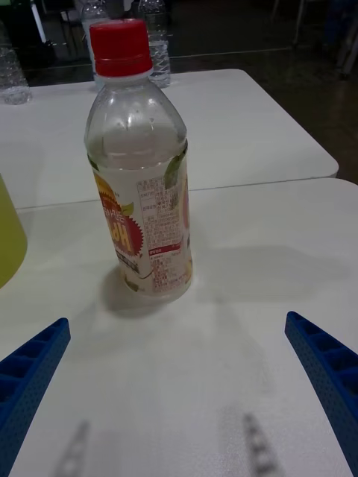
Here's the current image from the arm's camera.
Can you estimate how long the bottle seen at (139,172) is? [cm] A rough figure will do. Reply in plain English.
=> The maximum extent of the bottle seen at (139,172) is roughly 20 cm.
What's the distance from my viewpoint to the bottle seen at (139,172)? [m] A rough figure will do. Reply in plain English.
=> The depth of the bottle seen at (139,172) is 0.18 m.
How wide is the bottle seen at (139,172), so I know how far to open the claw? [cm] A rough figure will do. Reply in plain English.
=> The physical width of the bottle seen at (139,172) comes out to 6 cm.
